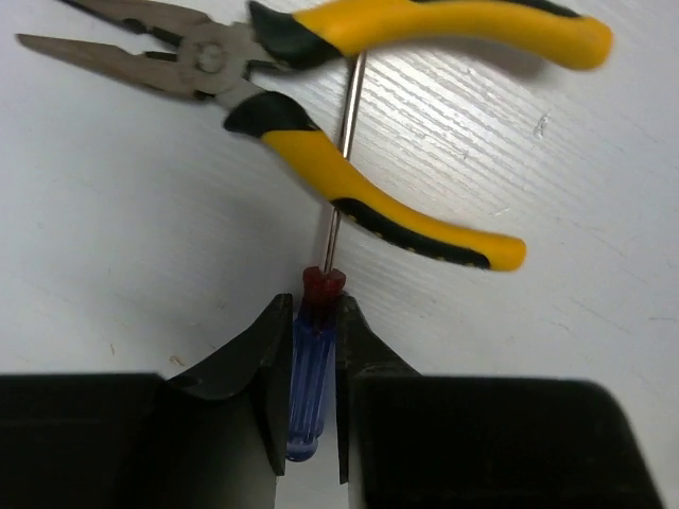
Which sits further from the lens, the spot at (479, 88) or the spot at (298, 484)? Tell me briefly.
Looks like the spot at (298, 484).
Which sits further from the lens, the spot at (134, 21) or the spot at (612, 316)? Tell me briefly.
Looks like the spot at (612, 316).
what is distance of the spot at (107, 125) to the camera
Round it. Tell me briefly.
Close to 13cm.
How far away from the viewer does the spot at (481, 127) sit? Round it. Tell me briefly.
About 13cm.
Need depth of the spot at (388, 86) from the camera. Round it. Tell me briefly.
Looks like 13cm.
Give an estimate of the distance between the spot at (107, 125) and the spot at (481, 127). Round it. Answer in a sentence.
It's about 12cm.
What's the length of the vector from the spot at (388, 86) to the spot at (298, 484)? Round it. Tell me briefly.
About 16cm apart.
How far would I have to move to get from the spot at (134, 21) to the spot at (479, 88) in a straight line? Round it. Tell me briefly.
About 11cm, straight-line.
